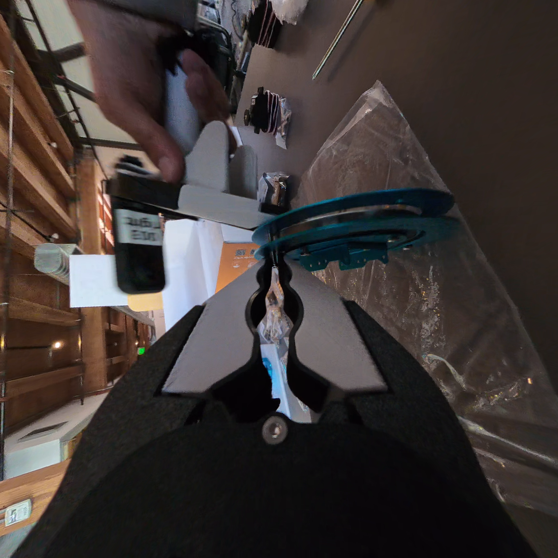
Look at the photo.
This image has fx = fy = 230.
Q: Quick one: depth of the point at <282, 465>?
A: 3 in
B: 2 in
A: B
Q: What's the distance between the point at <294, 205> and the point at <33, 173>?
A: 35 in
B: 267 in
C: 69 in
D: 136 in
A: B
Q: Check: the point at <33, 173> nearer than 400 in to camera?
A: No
B: Yes
A: B
Q: Compute the norm of the vector from the point at <282, 465> to the point at <299, 241>.
A: 2 in
B: 4 in
C: 6 in
A: B
Q: Which one is more in the foreground, the point at <17, 304> or the point at <294, 205>?
A: the point at <294, 205>
B: the point at <17, 304>
A: A
Q: Estimate depth: the point at <299, 241>.
A: 3 in
B: 5 in
A: B
Q: How far back from the lens is the point at <304, 405>?
A: 14 in
B: 28 in
C: 57 in
D: 7 in
A: A
Q: What's the depth to the point at <26, 199>?
A: 85 in
B: 177 in
C: 19 in
D: 41 in
A: B
